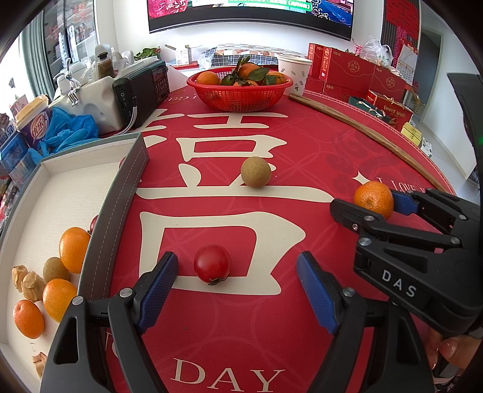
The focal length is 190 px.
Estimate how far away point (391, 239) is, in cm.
7.6
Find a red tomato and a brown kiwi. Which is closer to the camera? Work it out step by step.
Red tomato: at (212, 264), depth ≈ 10.0 cm
Brown kiwi: at (256, 172), depth ≈ 14.9 cm
Compare the depths: 10.0 < 14.9
Closer: red tomato
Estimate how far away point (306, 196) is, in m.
0.16
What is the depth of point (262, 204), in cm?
15.2
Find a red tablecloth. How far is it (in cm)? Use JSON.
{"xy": [302, 157], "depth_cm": 19.2}
